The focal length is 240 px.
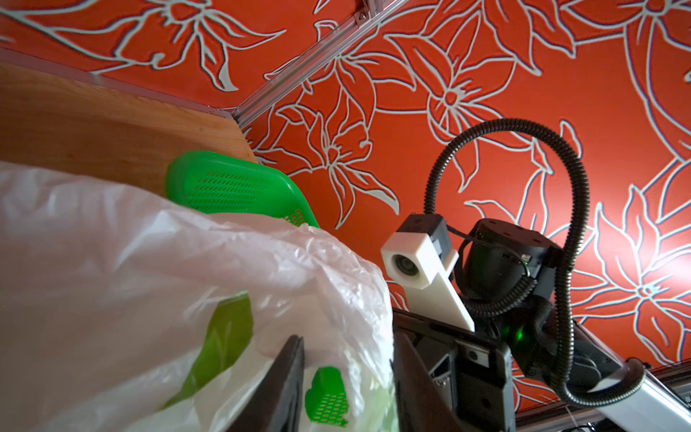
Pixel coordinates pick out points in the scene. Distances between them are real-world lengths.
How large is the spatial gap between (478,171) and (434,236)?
1.515 feet

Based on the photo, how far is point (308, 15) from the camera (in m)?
0.455

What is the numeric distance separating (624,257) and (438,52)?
59.1 centimetres

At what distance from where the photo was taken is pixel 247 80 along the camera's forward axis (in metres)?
0.526

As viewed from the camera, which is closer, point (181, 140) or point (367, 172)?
point (181, 140)

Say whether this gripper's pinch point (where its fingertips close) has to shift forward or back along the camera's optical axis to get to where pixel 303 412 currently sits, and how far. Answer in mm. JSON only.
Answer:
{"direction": "forward", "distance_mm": 22}

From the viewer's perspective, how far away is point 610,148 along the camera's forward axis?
502 millimetres

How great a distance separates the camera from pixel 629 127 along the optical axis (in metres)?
0.490

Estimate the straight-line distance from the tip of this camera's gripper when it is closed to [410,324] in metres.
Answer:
0.116

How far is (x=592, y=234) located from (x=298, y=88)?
0.747 meters

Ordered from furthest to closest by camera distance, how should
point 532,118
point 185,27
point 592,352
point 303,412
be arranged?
point 532,118, point 185,27, point 592,352, point 303,412

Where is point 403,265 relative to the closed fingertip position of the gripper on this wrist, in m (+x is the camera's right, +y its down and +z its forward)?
(0.039, -0.012, 0.079)

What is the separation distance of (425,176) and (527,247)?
0.395m

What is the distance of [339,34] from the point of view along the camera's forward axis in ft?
1.763

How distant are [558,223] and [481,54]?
0.389 meters

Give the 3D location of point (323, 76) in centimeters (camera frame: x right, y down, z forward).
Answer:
(-6.3, -29.9, 58.1)

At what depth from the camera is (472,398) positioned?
0.559 ft

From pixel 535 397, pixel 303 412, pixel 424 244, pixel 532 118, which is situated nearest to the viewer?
pixel 303 412

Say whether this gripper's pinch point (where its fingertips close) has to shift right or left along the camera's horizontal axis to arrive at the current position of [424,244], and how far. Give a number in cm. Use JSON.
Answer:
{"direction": "right", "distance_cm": 5.0}

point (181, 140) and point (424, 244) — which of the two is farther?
point (181, 140)

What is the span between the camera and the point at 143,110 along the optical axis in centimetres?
34.5

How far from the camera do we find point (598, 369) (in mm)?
207

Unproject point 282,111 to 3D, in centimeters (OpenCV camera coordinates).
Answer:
(-17.0, -23.3, 61.4)

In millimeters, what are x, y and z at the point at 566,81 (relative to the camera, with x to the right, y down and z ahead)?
(447, -245, 497)

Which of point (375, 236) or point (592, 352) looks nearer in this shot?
point (592, 352)

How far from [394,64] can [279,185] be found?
0.371 metres

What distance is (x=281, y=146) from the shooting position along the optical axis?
63.0 cm
